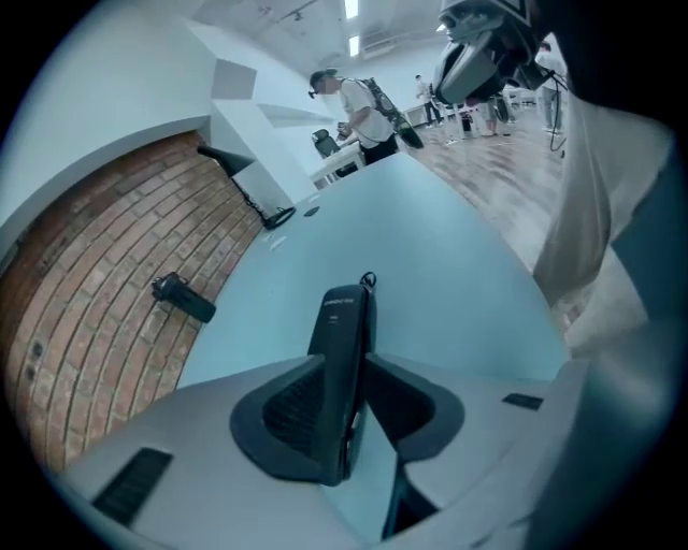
Q: How far is the table at (x=430, y=258) beyond the point at (x=341, y=345) as seen from the camera in cm? Roughly is fine.
A: 7 centimeters
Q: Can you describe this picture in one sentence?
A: A gripper holds a long black object above a pale blue tabletop beside a brick-patterned wall, with people and desks further back in a bright room.
Q: How far back from the point at (x=335, y=284) is the point at (x=212, y=288) along the optical axis in cm? Roughly is fine.
A: 27 centimeters
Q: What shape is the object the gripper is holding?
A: Long and narrow
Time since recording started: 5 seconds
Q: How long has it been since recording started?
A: It has been 5 seconds since recording started.
Q: How far away does the point at (x=292, y=343) sit from the point where this was shot in cm? Roughly is fine.
A: 22 centimeters
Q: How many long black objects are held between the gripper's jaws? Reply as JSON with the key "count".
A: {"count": 1}
